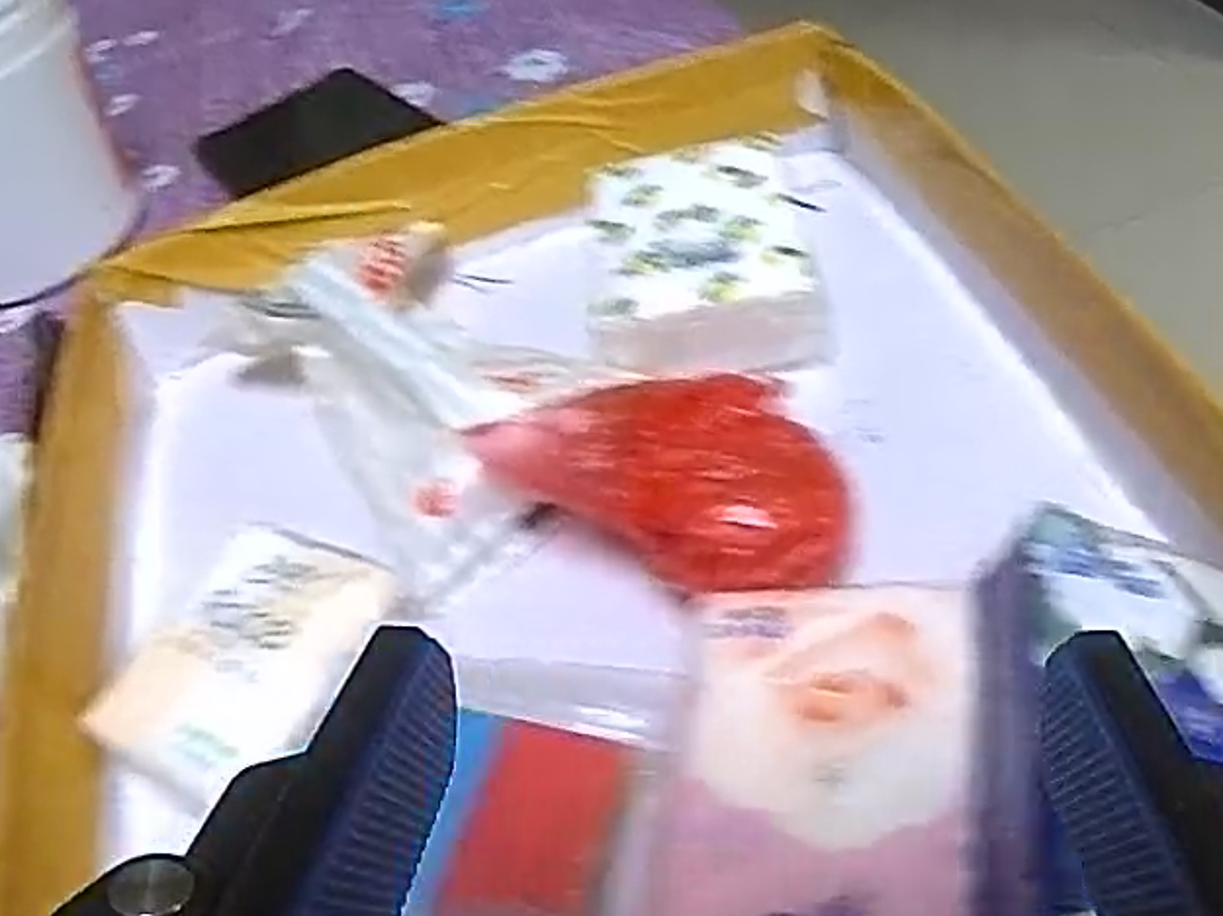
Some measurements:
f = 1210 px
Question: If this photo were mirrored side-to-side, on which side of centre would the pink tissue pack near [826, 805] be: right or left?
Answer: left

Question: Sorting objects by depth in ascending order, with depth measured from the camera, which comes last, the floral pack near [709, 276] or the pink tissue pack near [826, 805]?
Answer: the floral pack

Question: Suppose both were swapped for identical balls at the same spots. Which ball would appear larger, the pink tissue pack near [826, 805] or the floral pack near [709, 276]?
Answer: the pink tissue pack

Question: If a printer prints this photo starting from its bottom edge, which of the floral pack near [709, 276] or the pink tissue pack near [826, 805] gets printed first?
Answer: the pink tissue pack

